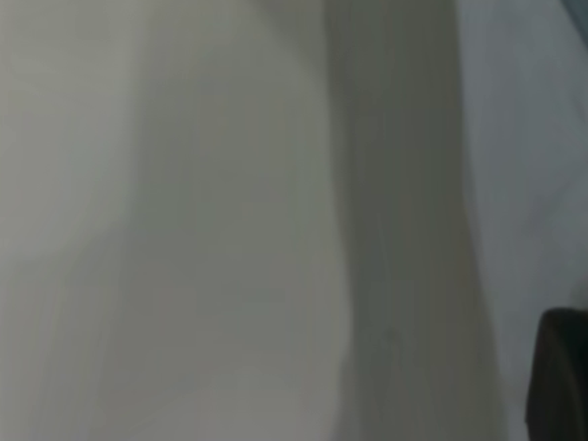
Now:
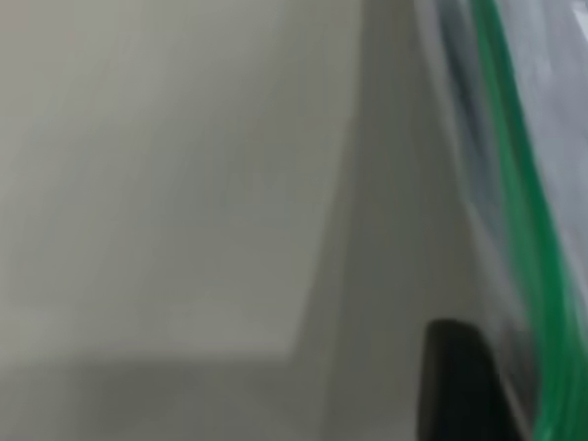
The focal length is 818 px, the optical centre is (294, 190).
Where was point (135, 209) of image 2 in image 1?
[62, 416]
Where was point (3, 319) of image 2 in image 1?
out of view
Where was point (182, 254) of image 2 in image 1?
out of view
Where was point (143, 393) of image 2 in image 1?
out of view
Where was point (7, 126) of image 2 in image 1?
out of view
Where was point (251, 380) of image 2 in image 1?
out of view
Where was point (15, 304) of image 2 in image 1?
out of view
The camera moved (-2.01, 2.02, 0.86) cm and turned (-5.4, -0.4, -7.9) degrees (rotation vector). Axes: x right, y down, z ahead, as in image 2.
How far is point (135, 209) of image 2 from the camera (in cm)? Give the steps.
Match in image 1: (62, 416)
Lens distortion: small
With the camera's turn undone = (62, 416) rotated by (5.4, 0.4, 7.9) degrees = (50, 302)
Shift in y = 302 - 209 = 93 px
Pixels from centre = 302 - 190 = 112 px
Depth = (focal length * move down - pixels from centre * move ahead) / shift = (818 * 2.02 - 112 * 0.86) / 93 = (1652.36 - 96.32) / 93 = 1556.04 / 93 = 16.7 cm
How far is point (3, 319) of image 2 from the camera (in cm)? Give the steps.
Match in image 1: out of view, so can't triangulate
Depth ≈ 16.2 cm
